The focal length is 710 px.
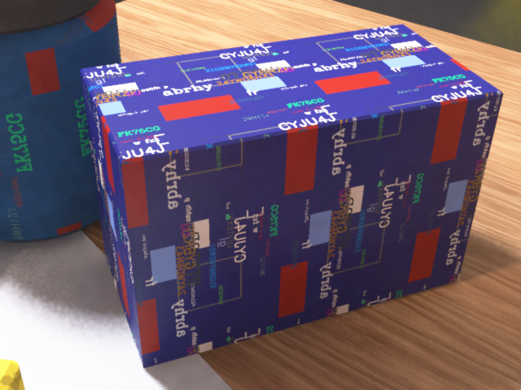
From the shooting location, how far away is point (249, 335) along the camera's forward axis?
0.802 ft

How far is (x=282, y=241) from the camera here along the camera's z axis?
22.6 cm

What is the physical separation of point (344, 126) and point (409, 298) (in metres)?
0.09

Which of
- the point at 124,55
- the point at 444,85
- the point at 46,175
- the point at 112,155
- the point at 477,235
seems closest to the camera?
the point at 112,155

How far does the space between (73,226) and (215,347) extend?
0.08m

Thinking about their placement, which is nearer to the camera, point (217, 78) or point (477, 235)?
point (217, 78)

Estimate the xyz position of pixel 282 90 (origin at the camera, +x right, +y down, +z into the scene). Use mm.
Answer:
(7, -33, 223)

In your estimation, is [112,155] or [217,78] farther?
[217,78]

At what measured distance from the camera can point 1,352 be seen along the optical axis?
0.24m

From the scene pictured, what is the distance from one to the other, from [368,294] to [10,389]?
125 millimetres

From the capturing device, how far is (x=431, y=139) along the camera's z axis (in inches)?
8.88

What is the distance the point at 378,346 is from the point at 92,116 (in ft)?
0.41

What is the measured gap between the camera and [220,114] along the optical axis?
0.687ft

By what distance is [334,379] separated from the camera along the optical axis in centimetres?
23.3

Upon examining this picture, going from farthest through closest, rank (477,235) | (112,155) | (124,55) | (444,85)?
(124,55) > (477,235) > (444,85) > (112,155)

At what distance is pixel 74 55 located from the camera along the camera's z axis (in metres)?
0.25

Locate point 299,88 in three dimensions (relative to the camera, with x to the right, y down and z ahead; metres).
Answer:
(0.012, -0.034, 0.224)

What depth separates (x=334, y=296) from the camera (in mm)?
250

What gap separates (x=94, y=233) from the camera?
29.3 cm

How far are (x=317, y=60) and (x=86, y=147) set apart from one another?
94 mm

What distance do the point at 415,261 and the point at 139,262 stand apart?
103 millimetres

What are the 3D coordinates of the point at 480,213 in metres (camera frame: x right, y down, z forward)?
(0.096, 0.008, 0.311)
